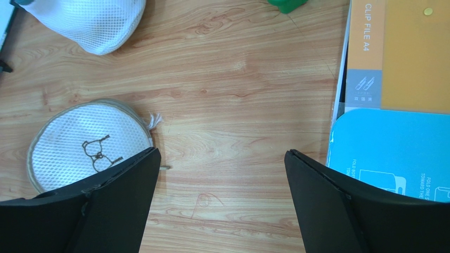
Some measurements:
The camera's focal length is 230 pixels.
Prompt: tcp to the light blue folder along the approach axis, how far
Use mm.
Response: 49 mm

Prompt: On which side, left or right, of the fingers is the light blue folder?
Response: right

